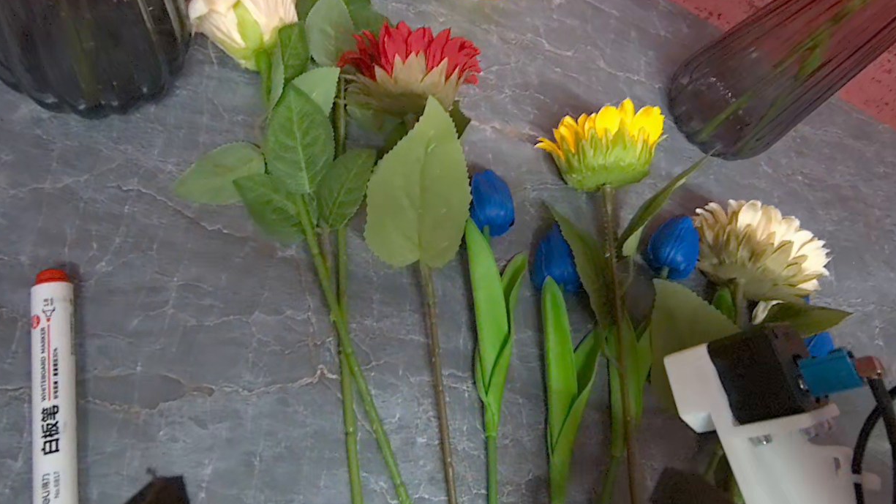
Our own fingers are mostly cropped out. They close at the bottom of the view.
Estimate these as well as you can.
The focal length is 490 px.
For the next grasp on the marker @ (51, 296), shift left or shift right? Left.
Distance the end effector must still advance to come level with the stem @ (426, 274)? Measure in cm. Write numbers in words. Twenty centimetres.
Would the gripper still be short of the marker @ (51, 296) after advancing 7 centimetres in the direction it points? (Y/N) Y.
